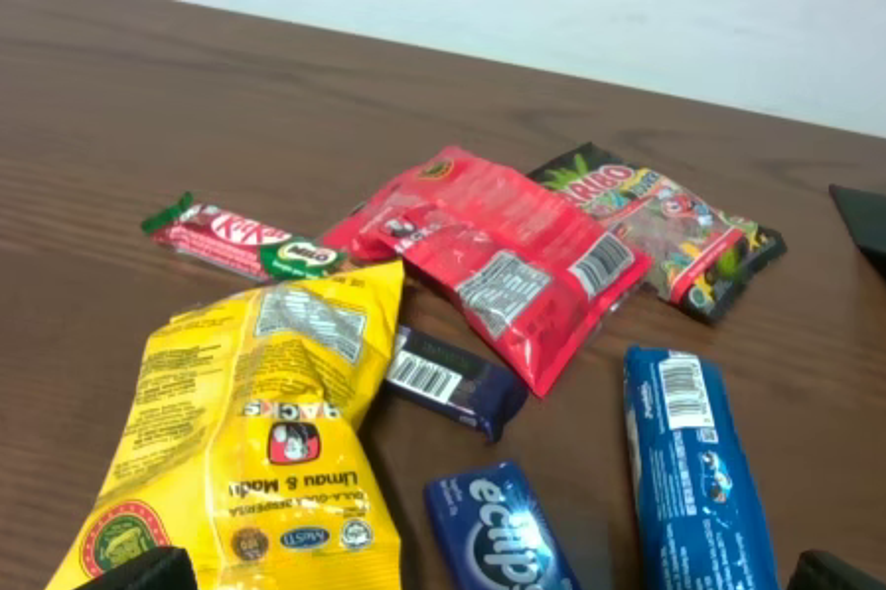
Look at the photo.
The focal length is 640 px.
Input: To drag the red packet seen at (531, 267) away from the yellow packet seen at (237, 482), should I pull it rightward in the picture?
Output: yes
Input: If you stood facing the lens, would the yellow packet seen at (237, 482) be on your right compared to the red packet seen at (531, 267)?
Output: yes
